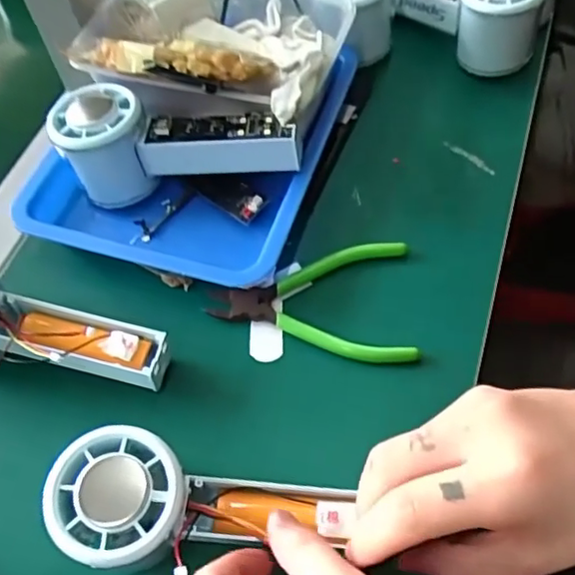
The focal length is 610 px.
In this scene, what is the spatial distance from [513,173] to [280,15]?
0.194m

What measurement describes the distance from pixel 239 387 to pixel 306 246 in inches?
3.92

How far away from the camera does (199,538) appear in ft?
0.902

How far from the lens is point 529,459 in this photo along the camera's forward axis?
0.708ft

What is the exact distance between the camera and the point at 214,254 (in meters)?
0.394

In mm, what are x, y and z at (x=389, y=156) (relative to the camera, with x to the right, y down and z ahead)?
(71, -91, 423)

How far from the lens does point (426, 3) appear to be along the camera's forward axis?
46.2cm

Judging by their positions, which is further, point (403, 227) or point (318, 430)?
point (403, 227)

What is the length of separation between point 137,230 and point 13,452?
0.152 m

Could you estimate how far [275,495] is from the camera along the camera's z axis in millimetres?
286

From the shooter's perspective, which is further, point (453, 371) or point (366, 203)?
point (366, 203)

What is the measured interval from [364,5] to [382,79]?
0.059 metres

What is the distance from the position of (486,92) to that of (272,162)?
19.4cm

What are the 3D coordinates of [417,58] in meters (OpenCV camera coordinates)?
(0.102, -0.180, 0.478)

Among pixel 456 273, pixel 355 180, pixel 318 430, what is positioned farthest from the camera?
pixel 355 180

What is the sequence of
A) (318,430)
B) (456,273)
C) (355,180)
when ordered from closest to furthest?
1. (318,430)
2. (456,273)
3. (355,180)

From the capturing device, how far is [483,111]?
446mm

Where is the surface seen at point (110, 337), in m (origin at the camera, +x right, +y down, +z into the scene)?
(-0.096, 0.027, 0.329)

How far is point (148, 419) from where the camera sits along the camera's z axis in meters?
0.338

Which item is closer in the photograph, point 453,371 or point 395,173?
point 453,371

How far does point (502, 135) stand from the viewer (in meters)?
0.430

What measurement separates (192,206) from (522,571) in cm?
28.1

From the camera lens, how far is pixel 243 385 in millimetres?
347
